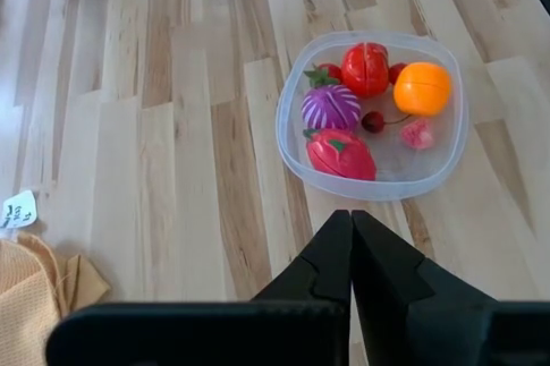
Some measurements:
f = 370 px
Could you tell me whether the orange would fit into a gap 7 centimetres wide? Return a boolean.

true

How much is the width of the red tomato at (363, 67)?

around 4.6 centimetres

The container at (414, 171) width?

around 19.8 centimetres

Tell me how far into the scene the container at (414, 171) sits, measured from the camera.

around 35.7 centimetres

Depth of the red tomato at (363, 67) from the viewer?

around 35.5 centimetres

